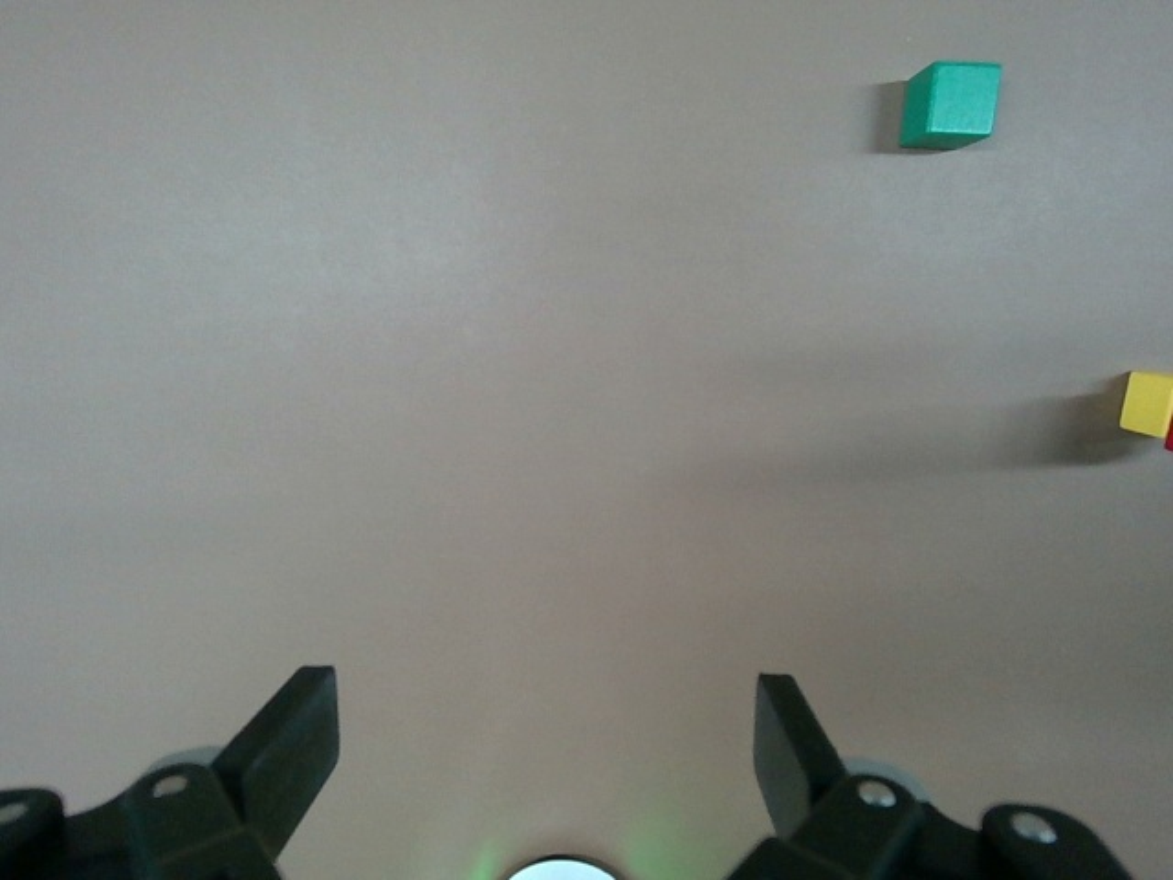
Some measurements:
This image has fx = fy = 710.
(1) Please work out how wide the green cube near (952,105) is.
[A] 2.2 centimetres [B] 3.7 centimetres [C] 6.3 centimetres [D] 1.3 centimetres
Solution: C
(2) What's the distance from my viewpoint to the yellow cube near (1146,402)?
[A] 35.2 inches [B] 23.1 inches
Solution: B
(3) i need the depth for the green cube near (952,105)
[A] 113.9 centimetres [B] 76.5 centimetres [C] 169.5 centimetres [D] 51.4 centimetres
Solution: D
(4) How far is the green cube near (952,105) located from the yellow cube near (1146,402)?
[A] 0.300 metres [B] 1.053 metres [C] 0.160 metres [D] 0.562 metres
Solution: A
